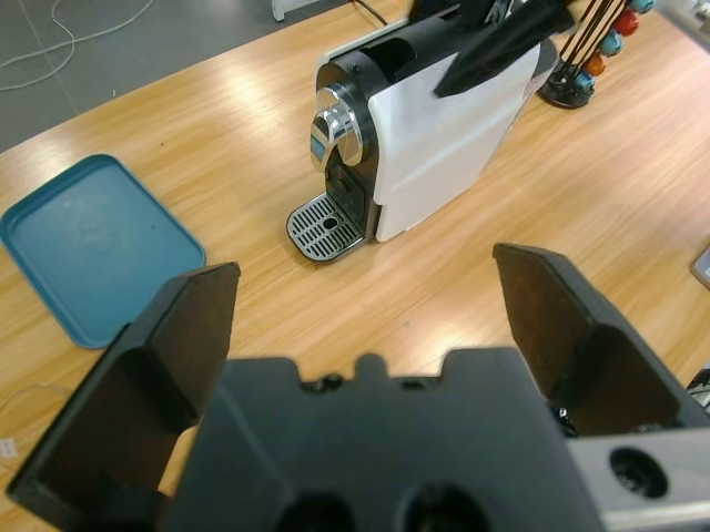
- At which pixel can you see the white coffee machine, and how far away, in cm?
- (444, 145), 31.6 cm
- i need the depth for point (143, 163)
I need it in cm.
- 45.1 cm
